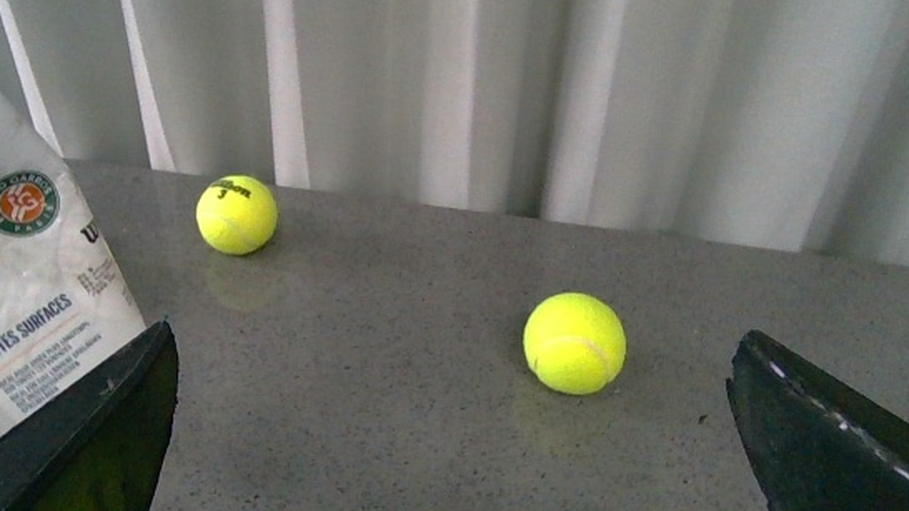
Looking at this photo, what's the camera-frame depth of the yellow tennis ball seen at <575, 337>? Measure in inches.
16.9
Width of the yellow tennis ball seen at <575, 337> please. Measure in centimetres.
6.6
